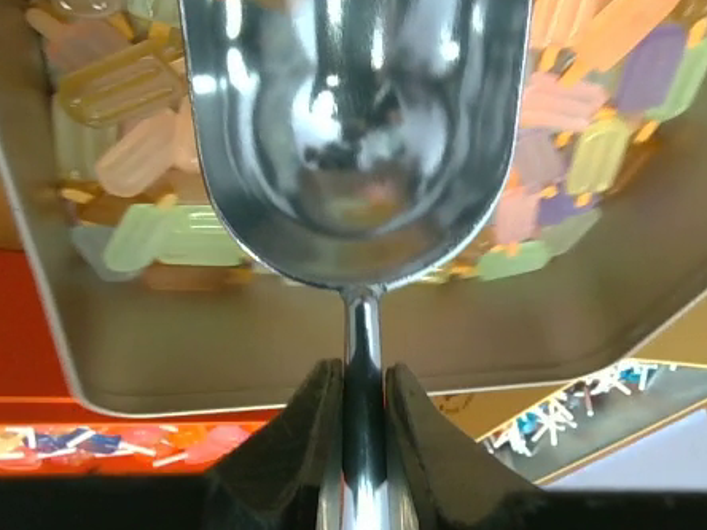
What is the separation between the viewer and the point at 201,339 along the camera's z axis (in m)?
0.197

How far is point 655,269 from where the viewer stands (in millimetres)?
207

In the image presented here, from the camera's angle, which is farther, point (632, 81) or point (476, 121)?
point (632, 81)

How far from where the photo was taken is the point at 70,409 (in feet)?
0.605

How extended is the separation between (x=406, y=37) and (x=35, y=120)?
0.085 m

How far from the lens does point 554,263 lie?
9.59 inches

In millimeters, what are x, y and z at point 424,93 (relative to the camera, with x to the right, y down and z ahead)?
(13, -32, 119)

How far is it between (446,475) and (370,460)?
0.144 feet

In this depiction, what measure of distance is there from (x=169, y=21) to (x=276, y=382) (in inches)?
4.26

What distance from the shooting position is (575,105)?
0.181 metres

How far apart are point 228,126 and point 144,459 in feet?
0.882

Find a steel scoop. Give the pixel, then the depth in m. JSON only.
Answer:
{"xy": [349, 107], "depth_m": 0.119}

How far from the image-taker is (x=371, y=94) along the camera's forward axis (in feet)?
0.389

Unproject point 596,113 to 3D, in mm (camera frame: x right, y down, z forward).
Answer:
(72, -45, 185)

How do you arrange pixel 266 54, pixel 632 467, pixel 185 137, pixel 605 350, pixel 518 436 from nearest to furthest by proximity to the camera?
1. pixel 266 54
2. pixel 185 137
3. pixel 605 350
4. pixel 518 436
5. pixel 632 467

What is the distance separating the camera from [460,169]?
12.4 cm

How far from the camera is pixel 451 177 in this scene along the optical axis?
0.409ft

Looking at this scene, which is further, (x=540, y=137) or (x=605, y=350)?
(x=605, y=350)
